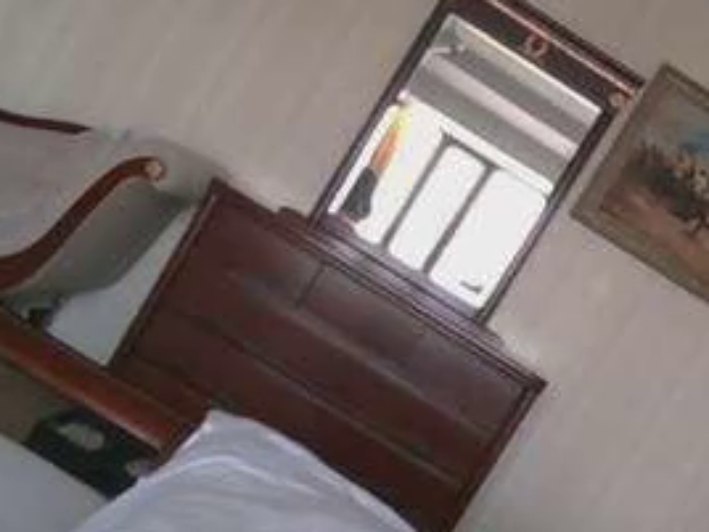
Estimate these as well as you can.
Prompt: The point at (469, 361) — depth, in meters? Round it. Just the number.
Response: 3.10

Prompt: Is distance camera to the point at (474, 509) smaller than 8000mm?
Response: yes

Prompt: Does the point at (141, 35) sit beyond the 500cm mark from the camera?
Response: no

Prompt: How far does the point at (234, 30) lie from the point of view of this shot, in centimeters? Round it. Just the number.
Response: 362

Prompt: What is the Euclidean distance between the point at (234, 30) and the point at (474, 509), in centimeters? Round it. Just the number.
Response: 179

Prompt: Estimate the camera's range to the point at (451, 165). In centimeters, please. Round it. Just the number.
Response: 352

